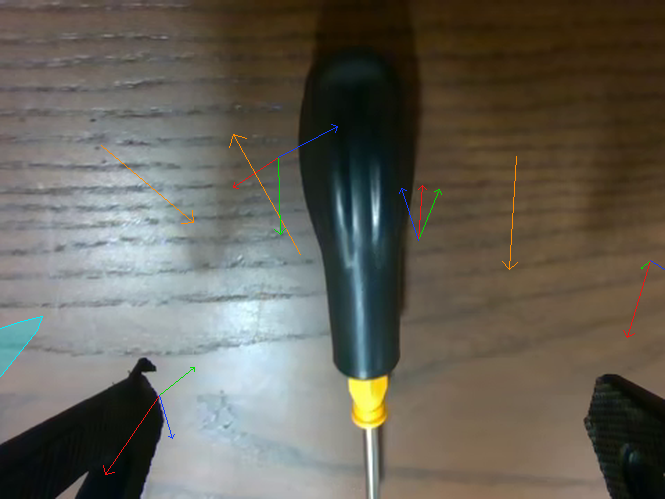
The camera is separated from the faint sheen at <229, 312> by 12.4 centimetres.
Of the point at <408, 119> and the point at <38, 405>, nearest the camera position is the point at <408, 119>.
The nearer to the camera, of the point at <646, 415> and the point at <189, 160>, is the point at <646, 415>.
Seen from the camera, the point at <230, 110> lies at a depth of 10.0 centimetres.
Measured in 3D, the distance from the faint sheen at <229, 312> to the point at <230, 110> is 5.4 centimetres.
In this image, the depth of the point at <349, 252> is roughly 9.6 centimetres.
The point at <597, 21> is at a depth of 9.0 centimetres.
